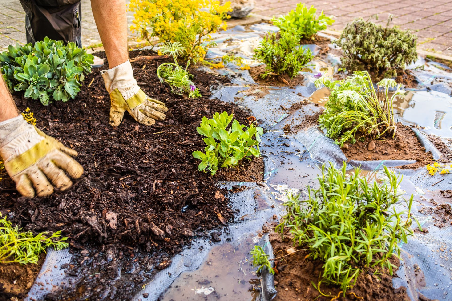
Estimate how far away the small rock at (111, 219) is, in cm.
186.4
